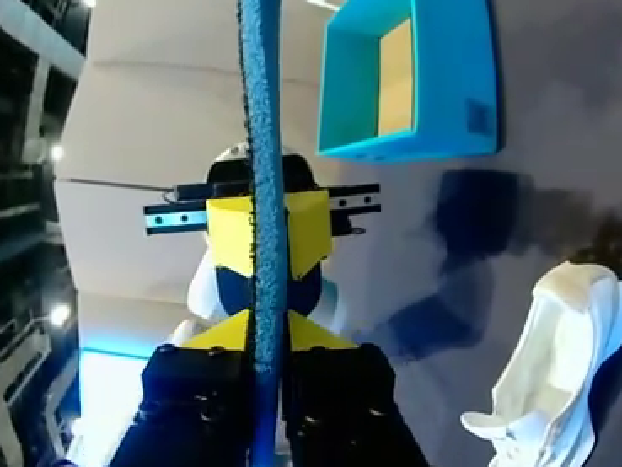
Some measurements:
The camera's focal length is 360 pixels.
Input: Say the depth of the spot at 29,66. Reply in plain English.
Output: Roughly 3.65m.
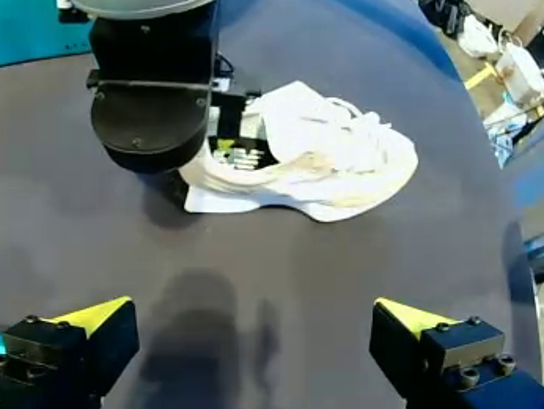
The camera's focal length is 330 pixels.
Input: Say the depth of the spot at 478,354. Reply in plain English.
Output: Roughly 0.07m.
